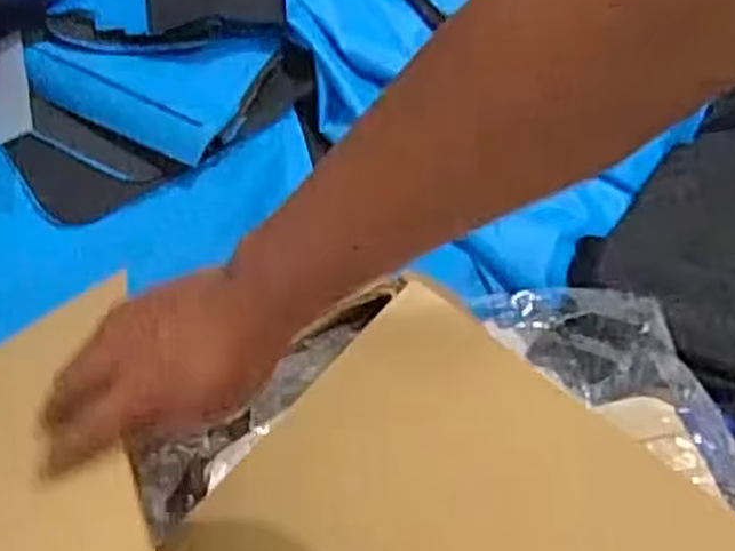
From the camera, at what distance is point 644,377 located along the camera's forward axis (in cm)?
63.5

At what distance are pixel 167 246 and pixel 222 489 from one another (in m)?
0.31

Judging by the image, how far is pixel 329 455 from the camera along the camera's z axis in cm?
60.4

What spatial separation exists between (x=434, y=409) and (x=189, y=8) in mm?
531

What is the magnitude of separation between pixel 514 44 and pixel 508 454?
0.34 metres

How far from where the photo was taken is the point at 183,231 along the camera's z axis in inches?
33.44

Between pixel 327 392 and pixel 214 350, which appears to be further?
pixel 327 392

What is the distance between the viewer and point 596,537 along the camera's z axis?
0.58 m

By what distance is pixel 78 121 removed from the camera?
0.85 m

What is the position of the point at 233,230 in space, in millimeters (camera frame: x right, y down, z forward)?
(-134, -44, 861)

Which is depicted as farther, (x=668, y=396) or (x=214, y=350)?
(x=668, y=396)

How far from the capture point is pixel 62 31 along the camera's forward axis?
2.792ft

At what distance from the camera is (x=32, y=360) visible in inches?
22.10

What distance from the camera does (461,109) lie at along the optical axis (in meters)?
0.33

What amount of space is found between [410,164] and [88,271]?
0.55 meters

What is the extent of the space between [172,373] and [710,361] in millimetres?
581

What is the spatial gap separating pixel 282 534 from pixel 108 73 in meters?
0.50

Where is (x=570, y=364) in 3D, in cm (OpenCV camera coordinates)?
(12.8, 6.0, 62.9)

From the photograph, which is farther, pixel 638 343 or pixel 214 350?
pixel 638 343

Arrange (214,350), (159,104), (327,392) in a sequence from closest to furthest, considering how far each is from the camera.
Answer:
(214,350) → (327,392) → (159,104)

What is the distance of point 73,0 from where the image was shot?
85.5 cm

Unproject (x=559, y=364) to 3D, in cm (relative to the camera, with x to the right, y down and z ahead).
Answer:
(12.0, 6.0, 62.8)

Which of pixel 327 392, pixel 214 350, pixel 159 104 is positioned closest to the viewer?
pixel 214 350
